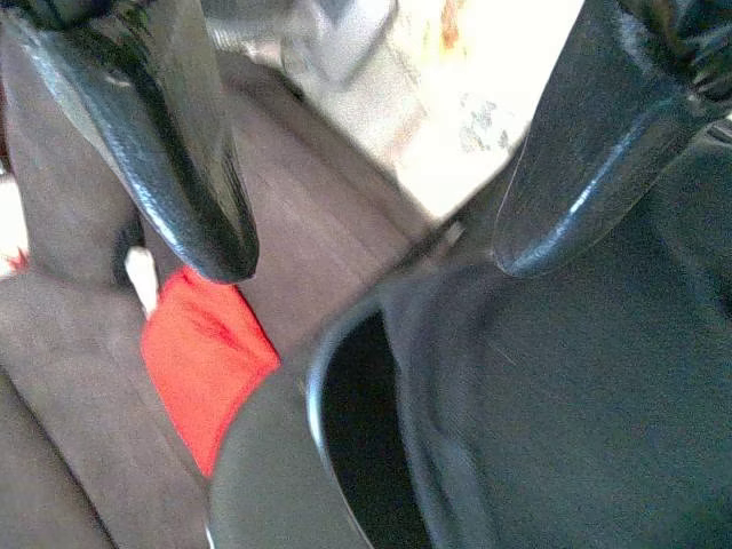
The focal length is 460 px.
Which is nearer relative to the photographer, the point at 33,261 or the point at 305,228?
the point at 305,228

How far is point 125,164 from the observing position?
0.063 meters

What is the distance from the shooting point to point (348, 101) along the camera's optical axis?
969 mm

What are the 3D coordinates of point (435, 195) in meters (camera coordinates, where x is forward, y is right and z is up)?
(0.903, 0.139, 0.172)

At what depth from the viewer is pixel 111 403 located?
2.847 ft

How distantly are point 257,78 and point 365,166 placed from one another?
27.4 centimetres

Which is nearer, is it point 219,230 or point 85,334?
point 219,230

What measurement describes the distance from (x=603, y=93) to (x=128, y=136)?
67 mm

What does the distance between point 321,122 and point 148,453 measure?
712 millimetres

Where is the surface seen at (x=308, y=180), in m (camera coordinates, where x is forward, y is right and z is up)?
(0.689, -0.089, 0.154)

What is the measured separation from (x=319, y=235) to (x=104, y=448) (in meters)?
0.621

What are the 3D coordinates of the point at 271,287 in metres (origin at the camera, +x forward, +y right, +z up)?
(0.682, -0.144, -0.011)

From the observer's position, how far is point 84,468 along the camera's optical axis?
0.841 metres

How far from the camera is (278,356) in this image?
691 millimetres

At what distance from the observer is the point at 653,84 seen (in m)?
0.058

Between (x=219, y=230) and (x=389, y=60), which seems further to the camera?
(x=389, y=60)

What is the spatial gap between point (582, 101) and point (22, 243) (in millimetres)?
1081

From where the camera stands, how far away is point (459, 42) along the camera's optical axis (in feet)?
2.542

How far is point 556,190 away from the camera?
7.8 cm

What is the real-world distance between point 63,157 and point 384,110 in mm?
585

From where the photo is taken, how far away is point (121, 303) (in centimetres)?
91.5

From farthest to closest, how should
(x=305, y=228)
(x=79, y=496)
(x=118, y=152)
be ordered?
(x=79, y=496) > (x=305, y=228) > (x=118, y=152)

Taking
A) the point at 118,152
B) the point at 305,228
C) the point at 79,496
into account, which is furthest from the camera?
the point at 79,496
